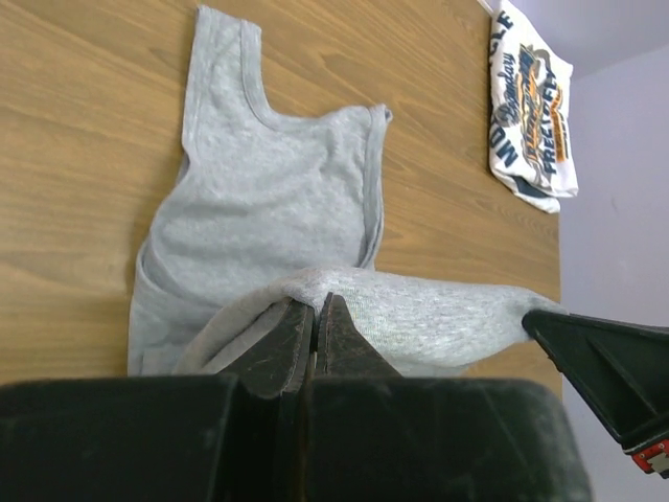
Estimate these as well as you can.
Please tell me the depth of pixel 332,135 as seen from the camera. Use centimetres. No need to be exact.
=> It's 36 cm away.
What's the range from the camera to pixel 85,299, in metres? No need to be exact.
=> It's about 0.23 m away.
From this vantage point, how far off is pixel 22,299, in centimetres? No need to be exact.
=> Maybe 21 cm.
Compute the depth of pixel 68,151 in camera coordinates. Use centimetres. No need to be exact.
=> Roughly 23 cm.
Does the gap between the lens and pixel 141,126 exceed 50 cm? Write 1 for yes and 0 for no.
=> 0
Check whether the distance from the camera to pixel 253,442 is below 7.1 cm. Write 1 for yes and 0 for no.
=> 1
